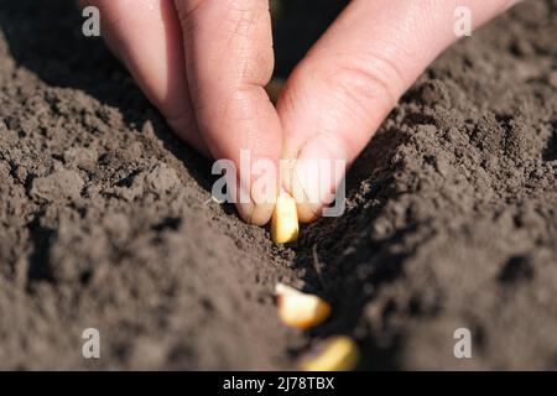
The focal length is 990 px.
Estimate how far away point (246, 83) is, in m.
0.21
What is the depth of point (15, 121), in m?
0.22
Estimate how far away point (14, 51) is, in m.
0.25
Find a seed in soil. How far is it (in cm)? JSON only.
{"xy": [301, 307], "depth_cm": 17.8}
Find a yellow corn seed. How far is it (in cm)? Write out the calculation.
Location: (332, 355)
Edge pixels: (298, 365), (358, 349)
Size in the image = √((358 - 298)² + (365 - 349)²) = 62 px
Real size ≈ 1.0 cm
Depth = focal length · real size / size in the image = 990 · 1.0 / 62 = 16.0 cm
